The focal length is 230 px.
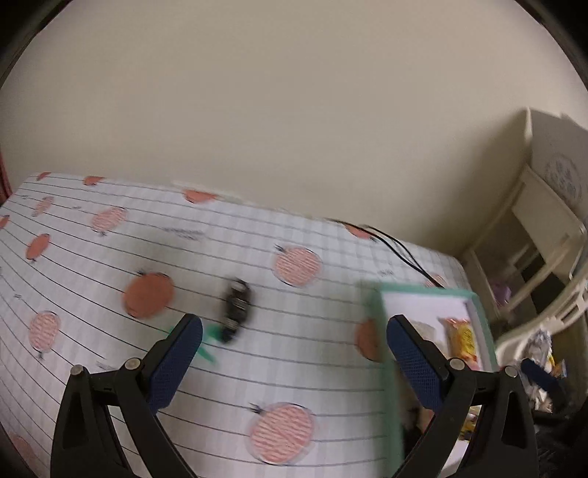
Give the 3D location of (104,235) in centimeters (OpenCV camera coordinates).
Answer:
(-29.3, -2.7, 26.0)

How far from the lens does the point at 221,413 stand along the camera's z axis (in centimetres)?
16.9

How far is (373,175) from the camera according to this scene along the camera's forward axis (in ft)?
1.28

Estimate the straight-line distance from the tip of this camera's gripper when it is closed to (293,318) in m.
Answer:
0.13

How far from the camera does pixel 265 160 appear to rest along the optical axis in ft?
1.28

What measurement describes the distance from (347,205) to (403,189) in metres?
0.12

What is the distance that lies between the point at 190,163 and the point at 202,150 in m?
0.04

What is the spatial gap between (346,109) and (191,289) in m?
0.35

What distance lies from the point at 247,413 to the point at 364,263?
0.27 m

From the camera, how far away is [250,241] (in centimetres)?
32.0

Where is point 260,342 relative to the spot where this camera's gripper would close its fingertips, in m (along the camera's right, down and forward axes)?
(-0.035, 0.061, 0.097)

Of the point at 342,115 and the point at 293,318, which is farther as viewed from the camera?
the point at 342,115

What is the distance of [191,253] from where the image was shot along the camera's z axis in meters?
0.28

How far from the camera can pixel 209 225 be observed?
0.32 meters

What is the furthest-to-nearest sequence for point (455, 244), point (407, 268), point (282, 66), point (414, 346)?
point (455, 244) > point (407, 268) > point (282, 66) > point (414, 346)

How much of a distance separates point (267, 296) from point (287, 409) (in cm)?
13.4

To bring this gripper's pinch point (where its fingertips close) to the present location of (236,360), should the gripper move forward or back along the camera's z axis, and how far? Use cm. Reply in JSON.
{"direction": "forward", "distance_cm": 7.8}

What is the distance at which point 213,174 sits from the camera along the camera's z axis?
0.41 metres

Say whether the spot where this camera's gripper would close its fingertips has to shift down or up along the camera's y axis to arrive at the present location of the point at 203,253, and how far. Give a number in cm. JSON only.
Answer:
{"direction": "up", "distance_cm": 3.4}

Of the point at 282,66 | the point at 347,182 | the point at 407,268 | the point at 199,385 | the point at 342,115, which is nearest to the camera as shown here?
the point at 199,385

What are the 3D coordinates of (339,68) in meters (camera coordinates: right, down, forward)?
(0.070, -0.283, 0.257)

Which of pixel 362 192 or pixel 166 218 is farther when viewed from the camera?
pixel 362 192

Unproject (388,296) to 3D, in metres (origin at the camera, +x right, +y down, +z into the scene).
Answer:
(0.134, 0.060, 0.294)

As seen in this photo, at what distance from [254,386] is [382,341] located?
15.3cm

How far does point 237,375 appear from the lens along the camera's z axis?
199mm

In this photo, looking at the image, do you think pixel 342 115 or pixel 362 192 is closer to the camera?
pixel 342 115

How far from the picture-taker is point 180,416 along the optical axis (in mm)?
154
